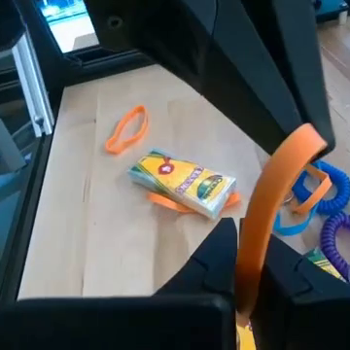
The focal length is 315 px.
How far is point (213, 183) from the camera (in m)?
0.261
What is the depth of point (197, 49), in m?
0.079
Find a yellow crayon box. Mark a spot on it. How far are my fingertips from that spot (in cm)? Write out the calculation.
Where the fingertips would meet: at (243, 227), depth ≈ 10.9 cm
Yellow crayon box: at (183, 182), depth ≈ 26.7 cm
Forward = object depth - fingertip depth = 26.7 - 10.9 = 15.8 cm
Right of the fingertips ≈ -3.6 cm
Down from the fingertips ≈ -1.2 cm
Straight-line distance = sqrt(forward^2 + right^2 + down^2) = sqrt(15.8^2 + (-3.6)^2 + (-1.2)^2) = 16.2 cm
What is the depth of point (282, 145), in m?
0.068
